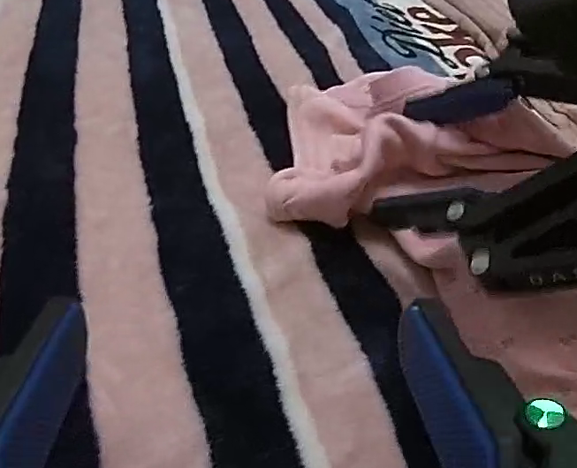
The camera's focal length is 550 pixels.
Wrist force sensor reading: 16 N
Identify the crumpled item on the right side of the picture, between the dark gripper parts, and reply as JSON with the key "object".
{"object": "pink cloth, possibly a garment"}
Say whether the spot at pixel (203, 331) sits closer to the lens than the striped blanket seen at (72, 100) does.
yes
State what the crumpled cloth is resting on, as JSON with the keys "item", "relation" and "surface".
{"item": "crumpled cloth", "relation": "on", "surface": "striped blanket"}
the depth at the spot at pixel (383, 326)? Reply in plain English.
Looks like 23.6 cm.
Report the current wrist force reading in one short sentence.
The wrist force sensor reads 16 N.
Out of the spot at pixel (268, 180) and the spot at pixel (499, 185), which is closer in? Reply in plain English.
The spot at pixel (499, 185), it seems.
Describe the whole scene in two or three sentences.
A plush blanket with pink, black and white stripes fills most of the view. A crumpled piece of pink cloth lies on the right, with dark gripper parts reaching in around it. A patterned blue area with dark and light swirls shows at the top right.
